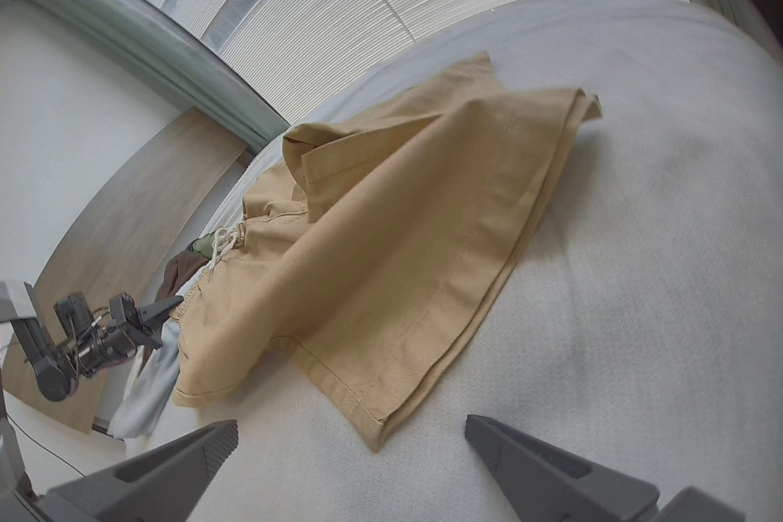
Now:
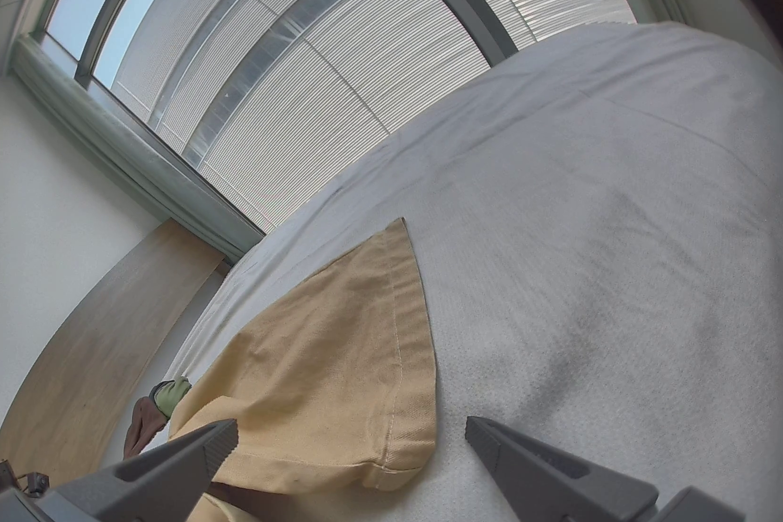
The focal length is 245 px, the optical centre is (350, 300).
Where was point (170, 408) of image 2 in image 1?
[210, 251]
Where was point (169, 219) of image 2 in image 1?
[192, 108]
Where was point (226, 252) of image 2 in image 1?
[250, 141]
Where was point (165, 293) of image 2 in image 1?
[189, 177]
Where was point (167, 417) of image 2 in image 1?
[206, 260]
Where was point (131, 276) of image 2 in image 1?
[155, 160]
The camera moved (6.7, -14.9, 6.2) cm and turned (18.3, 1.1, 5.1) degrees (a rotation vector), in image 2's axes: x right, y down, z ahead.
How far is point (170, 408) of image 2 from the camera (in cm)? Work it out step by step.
Match in image 1: (210, 251)
Lens distortion: too large to triangulate
Depth ≈ 39.8 cm
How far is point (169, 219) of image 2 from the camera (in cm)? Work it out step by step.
Match in image 1: (192, 108)
Lens distortion: too large to triangulate
Depth ≈ 113.1 cm
